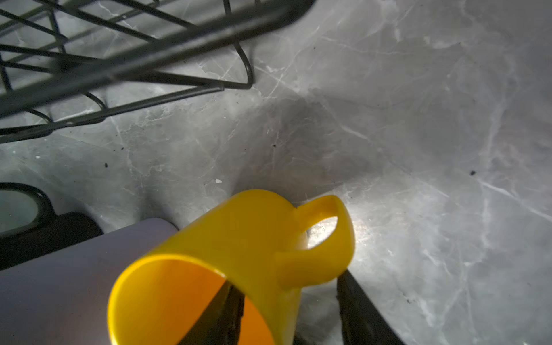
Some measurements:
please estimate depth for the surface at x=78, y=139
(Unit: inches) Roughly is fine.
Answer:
roughly 8 in
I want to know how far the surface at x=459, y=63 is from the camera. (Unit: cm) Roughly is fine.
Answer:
roughly 13 cm
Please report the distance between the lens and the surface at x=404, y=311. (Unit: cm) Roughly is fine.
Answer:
roughly 16 cm
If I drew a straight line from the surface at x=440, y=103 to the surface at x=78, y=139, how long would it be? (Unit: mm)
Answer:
roughly 323 mm
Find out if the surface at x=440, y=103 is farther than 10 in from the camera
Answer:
no
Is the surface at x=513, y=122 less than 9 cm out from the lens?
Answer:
no
